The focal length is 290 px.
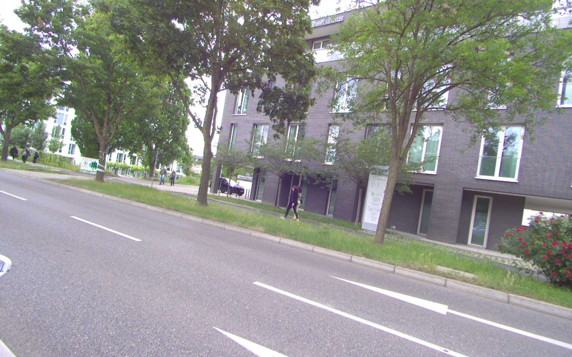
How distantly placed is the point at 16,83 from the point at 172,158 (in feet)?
67.4

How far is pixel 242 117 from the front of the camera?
25.1m

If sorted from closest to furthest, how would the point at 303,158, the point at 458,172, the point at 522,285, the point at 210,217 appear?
the point at 522,285, the point at 210,217, the point at 458,172, the point at 303,158

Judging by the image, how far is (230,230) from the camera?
8.81m

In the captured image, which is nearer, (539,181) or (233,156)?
(539,181)

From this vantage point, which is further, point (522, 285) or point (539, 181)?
point (539, 181)

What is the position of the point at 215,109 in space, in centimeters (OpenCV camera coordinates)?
(-327, -335, 1338)

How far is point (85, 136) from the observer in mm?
29490

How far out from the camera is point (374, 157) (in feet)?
44.8

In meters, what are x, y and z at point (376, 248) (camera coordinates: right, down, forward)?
(2.36, 1.57, 7.74)

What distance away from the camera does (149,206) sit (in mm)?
10994

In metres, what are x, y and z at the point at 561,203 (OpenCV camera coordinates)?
(13.90, 0.80, 14.88)

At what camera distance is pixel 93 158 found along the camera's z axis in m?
30.2

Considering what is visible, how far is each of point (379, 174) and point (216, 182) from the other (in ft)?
55.3

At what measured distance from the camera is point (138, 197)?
487 inches

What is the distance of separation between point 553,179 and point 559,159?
2.92ft

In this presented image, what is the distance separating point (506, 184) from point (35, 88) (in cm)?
2506

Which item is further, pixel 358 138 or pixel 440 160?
pixel 358 138

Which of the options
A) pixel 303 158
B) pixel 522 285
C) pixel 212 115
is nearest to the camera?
pixel 522 285

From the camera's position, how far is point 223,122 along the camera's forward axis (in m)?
26.5

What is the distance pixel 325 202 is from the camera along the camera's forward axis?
21.3m

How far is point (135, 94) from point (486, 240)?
20808 millimetres

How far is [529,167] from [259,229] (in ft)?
43.3
